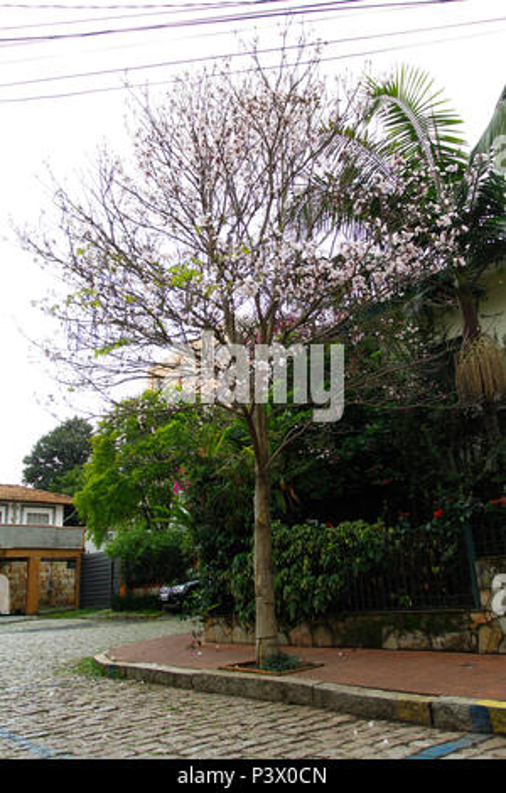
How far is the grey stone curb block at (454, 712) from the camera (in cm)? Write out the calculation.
Edge pixels: (432, 715), (472, 715)
True span ≈ 28.2 cm
Apparent span = 472 - 432 = 40 px
Focal length ≈ 620 px
Distance = focal length * true span / apparent span = 620 * 28.2 / 40 = 437.1 cm
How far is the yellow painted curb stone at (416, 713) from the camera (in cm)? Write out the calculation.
Edge pixels: (395, 711), (431, 711)
True span ≈ 27.1 cm
Apparent span = 431 - 395 = 36 px
Distance = focal length * true span / apparent span = 620 * 27.1 / 36 = 466.7 cm
